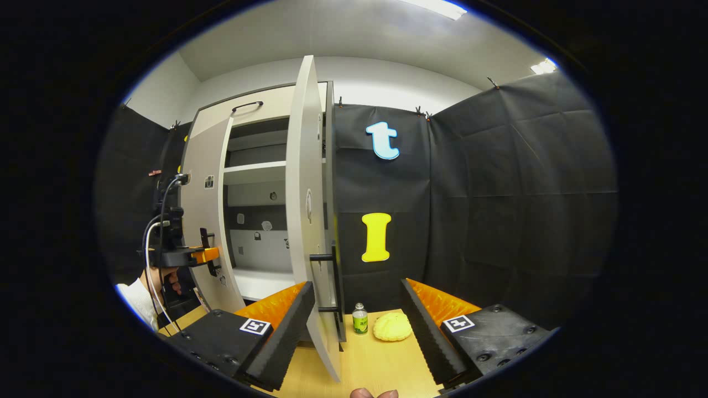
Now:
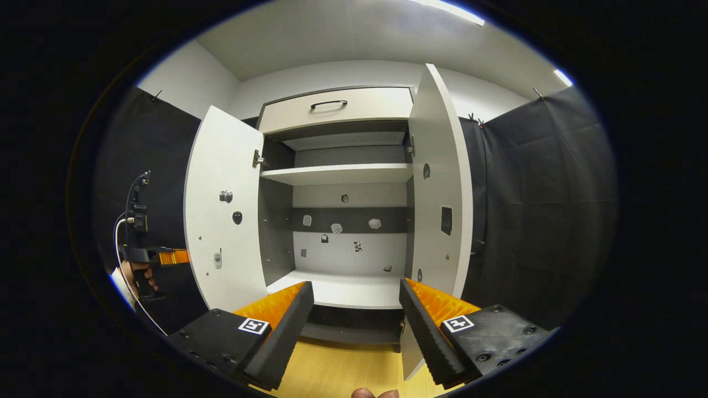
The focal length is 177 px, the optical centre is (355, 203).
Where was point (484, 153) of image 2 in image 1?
[429, 147]
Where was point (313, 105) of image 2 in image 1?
[234, 108]
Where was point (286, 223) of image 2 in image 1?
hidden
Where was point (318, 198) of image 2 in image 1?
[249, 197]
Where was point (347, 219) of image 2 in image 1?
[275, 216]
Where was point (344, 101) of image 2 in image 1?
[260, 102]
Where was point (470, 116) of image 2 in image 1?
[417, 109]
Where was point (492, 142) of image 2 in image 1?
[438, 135]
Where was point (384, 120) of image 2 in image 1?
hidden
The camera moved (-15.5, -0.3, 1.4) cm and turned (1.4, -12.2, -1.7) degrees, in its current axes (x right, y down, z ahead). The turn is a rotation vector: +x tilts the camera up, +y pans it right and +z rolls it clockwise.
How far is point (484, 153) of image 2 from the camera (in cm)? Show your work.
Match in image 1: (429, 147)
Lens distortion: too large to triangulate
Depth by eye ~ 92.5 cm
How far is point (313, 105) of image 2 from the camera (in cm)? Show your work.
Match in image 1: (234, 108)
Lens distortion: too large to triangulate
Depth by eye ~ 45.3 cm
